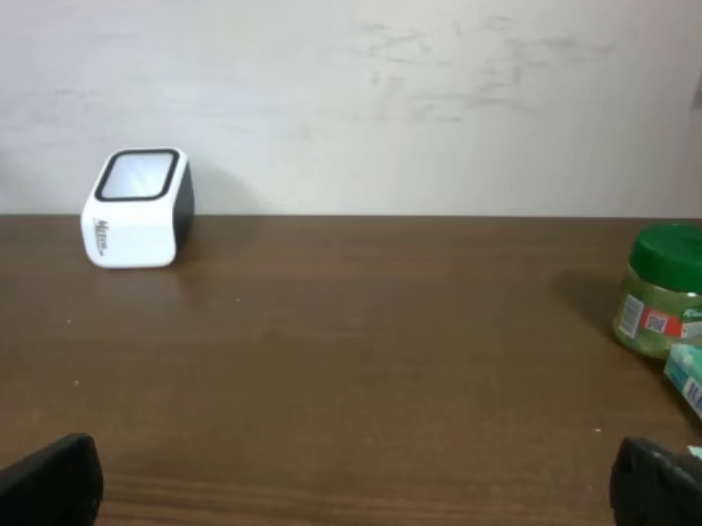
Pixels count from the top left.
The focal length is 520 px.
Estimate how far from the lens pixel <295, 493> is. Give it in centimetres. I'd say 28.9 centimetres.
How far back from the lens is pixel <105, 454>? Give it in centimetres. About 31.6 centimetres from the camera.
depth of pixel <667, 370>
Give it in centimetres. Pixel <667, 370> sits about 35.6 centimetres away.
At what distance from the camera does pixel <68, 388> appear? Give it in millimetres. About 368 millimetres from the camera.
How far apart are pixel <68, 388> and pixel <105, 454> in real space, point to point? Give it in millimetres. Just about 78 millimetres.
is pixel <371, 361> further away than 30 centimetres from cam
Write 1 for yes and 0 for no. 1
